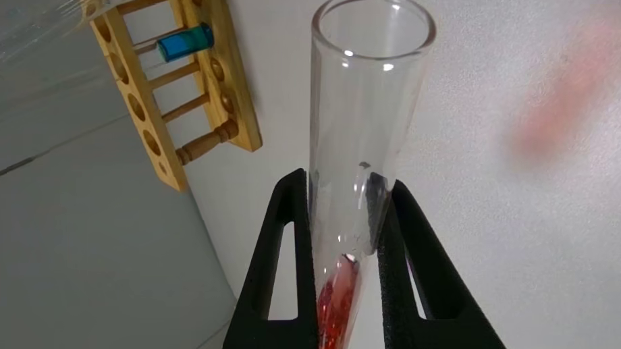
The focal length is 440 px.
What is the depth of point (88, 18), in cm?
28.5
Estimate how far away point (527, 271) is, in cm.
24.2
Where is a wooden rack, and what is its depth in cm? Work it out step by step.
Pixel: (199, 5)
Endpoints: (127, 107), (241, 62)
Size in the image = sqrt((241 - 127)**2 + (107 - 62)**2) = 123 px
True size ~ 9.3 cm
Distance from the camera = focal length * true size / size in the image = 440 * 9.3 / 123 = 33.3 cm
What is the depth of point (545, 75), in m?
0.181
